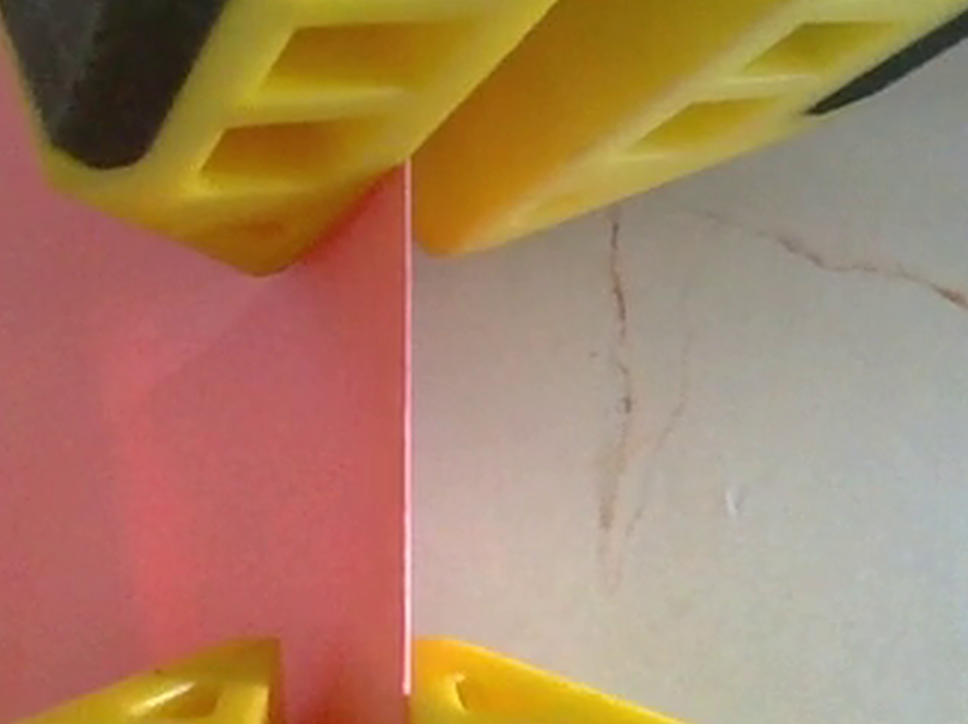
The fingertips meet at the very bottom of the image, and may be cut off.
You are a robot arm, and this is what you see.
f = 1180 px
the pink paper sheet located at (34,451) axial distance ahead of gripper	3cm.
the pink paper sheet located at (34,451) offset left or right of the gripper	3cm left.
